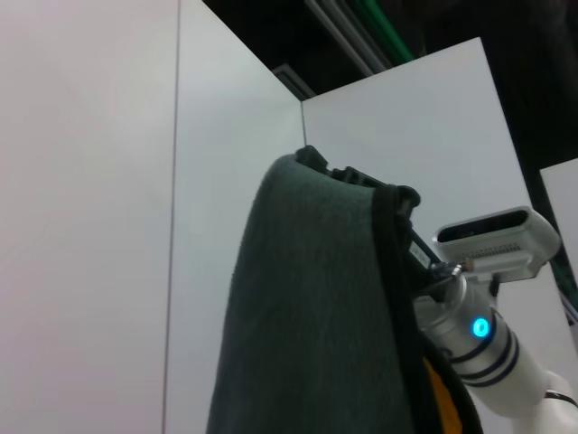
When pixel (257, 117) and pixel (57, 384) are compared by camera distance, the farther is pixel (257, 117).
Measured from the camera, pixel (223, 87) is 39.4 inches away.
Pixel (118, 212) sits 26.3 inches from the camera.
The distance between the camera and pixel (132, 340) comes out to 24.6 inches.
The camera sees pixel (538, 60) at a depth of 165.8 inches.
Pixel (549, 45) has a depth from the camera of 160.4 inches.
